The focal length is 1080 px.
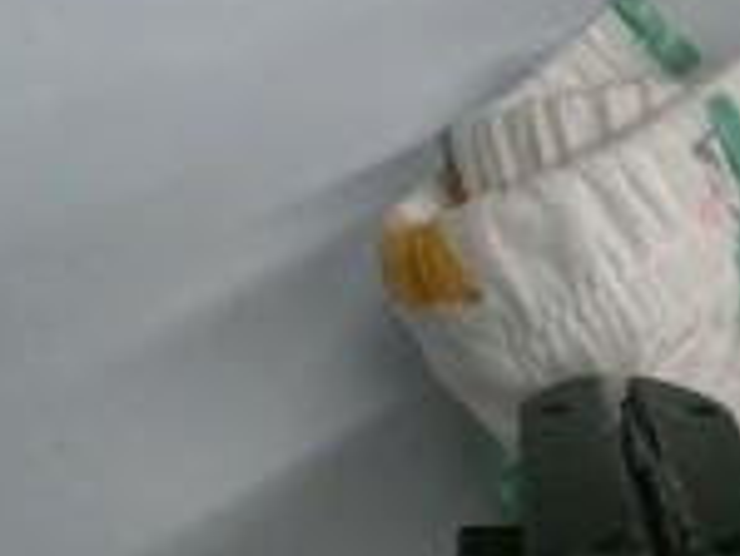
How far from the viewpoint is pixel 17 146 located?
0.464ft

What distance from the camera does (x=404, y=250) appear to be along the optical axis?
0.106 metres

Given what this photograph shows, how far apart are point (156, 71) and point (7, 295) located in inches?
1.71

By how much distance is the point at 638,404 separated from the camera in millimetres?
96

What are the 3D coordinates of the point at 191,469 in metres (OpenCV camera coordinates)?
(-0.019, 0.021, 0.120)

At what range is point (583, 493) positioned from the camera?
0.272 ft

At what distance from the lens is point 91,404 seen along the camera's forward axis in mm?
121

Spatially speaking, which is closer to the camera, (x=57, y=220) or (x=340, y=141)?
(x=57, y=220)

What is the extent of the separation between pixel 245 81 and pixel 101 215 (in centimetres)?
3.4

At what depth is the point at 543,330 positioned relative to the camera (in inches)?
4.03

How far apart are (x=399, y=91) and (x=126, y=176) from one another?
0.152 feet

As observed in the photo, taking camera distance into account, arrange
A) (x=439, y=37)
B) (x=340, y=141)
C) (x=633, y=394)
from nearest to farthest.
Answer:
(x=633, y=394) → (x=340, y=141) → (x=439, y=37)

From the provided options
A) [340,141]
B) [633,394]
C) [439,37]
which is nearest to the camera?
[633,394]

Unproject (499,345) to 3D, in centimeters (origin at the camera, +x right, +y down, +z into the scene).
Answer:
(1.3, 0.7, 10.4)

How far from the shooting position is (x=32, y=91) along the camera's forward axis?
0.484 feet

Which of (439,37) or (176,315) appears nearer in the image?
(176,315)

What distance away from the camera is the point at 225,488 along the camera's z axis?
0.391 ft

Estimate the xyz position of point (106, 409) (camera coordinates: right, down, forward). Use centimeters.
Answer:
(-2.8, 1.5, 12.1)

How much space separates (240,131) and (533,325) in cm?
6.6

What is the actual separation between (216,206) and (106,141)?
0.053 ft

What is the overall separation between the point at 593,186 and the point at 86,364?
0.060m

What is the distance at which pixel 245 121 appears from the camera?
15.6cm

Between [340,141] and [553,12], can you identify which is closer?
[340,141]
